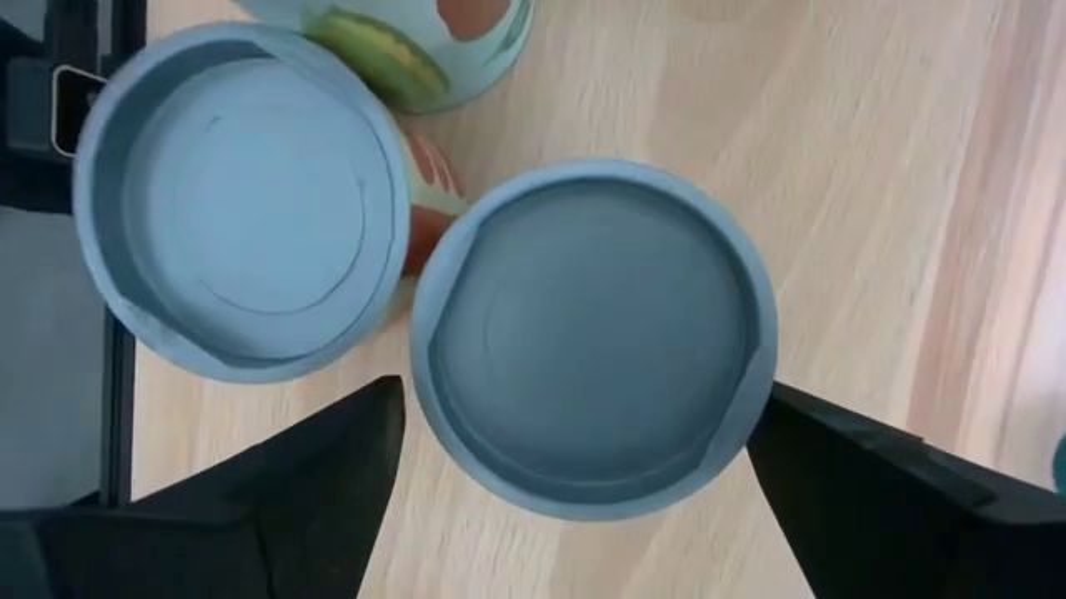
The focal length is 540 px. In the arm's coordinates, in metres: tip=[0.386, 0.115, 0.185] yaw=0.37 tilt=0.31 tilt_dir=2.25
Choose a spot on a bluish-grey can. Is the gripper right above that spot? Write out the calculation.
Bluish-grey can: pixel (593, 338)
Where the gripper would land: (580, 395)
Error right in the picture: about 0.002 m
Error up in the picture: about 0.013 m
Picture right, in the arm's axes = (cos(yaw), sin(yaw)) = (cos(0.37), sin(0.37)) = (0.932, 0.362)
Picture up, in the arm's axes = (-sin(yaw), cos(yaw)) = (-0.362, 0.932)
Move = error right * picture right + error up * picture up = 0.002 * (0.932, 0.362) + 0.013 * (-0.362, 0.932) = (-0.003, 0.013) m
Goal = tip + move = (0.386, 0.115) + (-0.003, 0.013) = (0.383, 0.128) m
Distance to move = sqrt((-0.003)^2 + 0.013^2) = 0.013 m
Lined up (within 0.02 m)? 0.013 < 0.02, so yes
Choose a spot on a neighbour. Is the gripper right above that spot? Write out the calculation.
Neighbour: pixel (247, 197)
Where the gripper would land: (580, 395)
Error right in the picture: about -0.065 m
Error up in the picture: about 0.039 m
Picture right, in the arm's axes = (cos(yaw), sin(yaw)) = (cos(0.37), sin(0.37)) = (0.932, 0.362)
Picture up, in the arm's axes = (-sin(yaw), cos(yaw)) = (-0.362, 0.932)
Move = error right * picture right + error up * picture up = -0.065 * (0.932, 0.362) + 0.039 * (-0.362, 0.932) = (-0.075, 0.013) m
Goal = tip + move = (0.386, 0.115) + (-0.075, 0.013) = (0.311, 0.128) m
Distance to move = sqrt((-0.075)^2 + 0.013^2) = 0.076 m
Lined up (within 0.02 m)? 0.076 >= 0.02, so no
